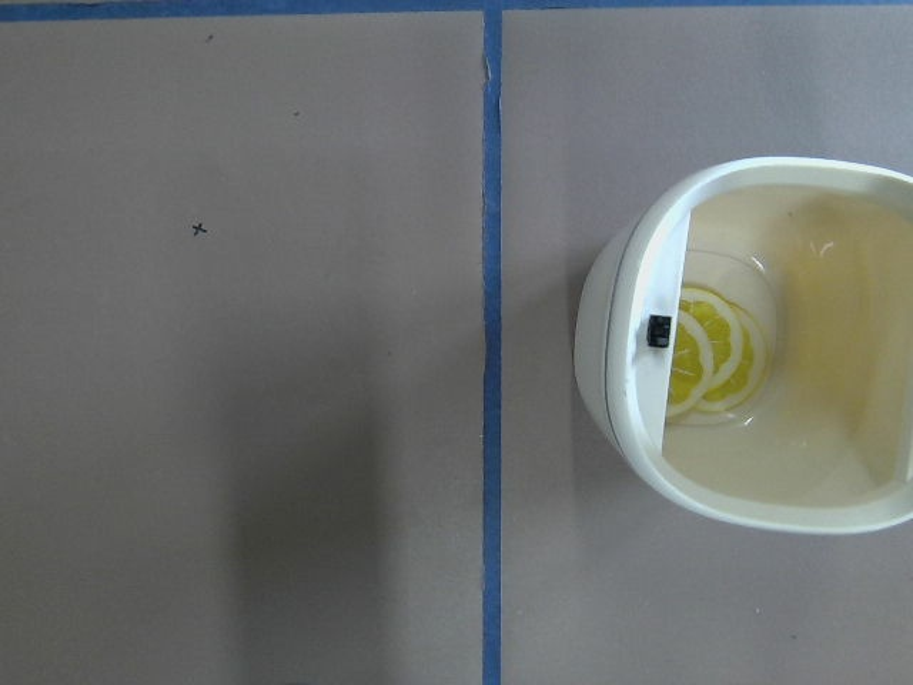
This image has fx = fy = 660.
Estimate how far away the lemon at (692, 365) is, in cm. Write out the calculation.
True size ≈ 4.9 cm
Opposite edges: (687, 409), (698, 321)
Size in the image = √((698 − 687)² + (409 − 321)²) = 89 px
Distance from the camera = focal length × true size ÷ size in the image = 660 × 4.9 ÷ 89 = 36.3 cm
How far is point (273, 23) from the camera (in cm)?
37.2
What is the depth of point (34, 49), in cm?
37.6
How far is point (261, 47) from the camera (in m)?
0.373
